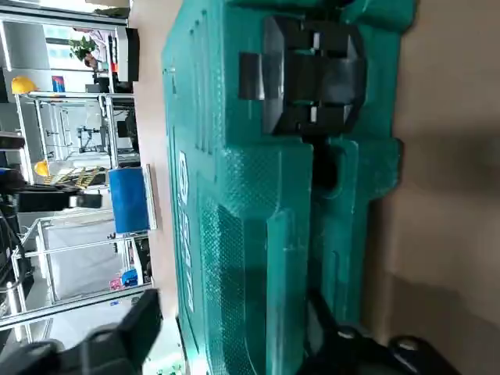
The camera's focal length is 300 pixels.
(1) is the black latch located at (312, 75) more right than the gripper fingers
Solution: yes
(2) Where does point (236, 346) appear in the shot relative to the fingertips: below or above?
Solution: below
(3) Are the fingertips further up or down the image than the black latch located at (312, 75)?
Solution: down
